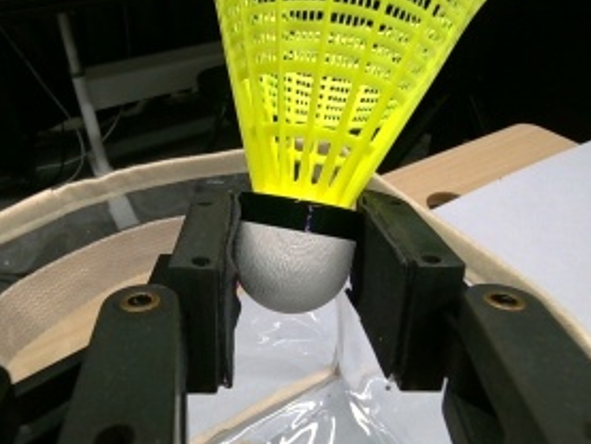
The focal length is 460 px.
Does the camera see the point at (212, 54) at a greater distance than the point at (231, 225)?
Options: No | Yes
=> Yes
Does the point at (374, 205) lie farther from the camera than the point at (9, 152)?
Options: No | Yes
=> No
Does the gap between the lens and the point at (472, 165) exceed 300 mm?
Options: Yes | No
=> Yes
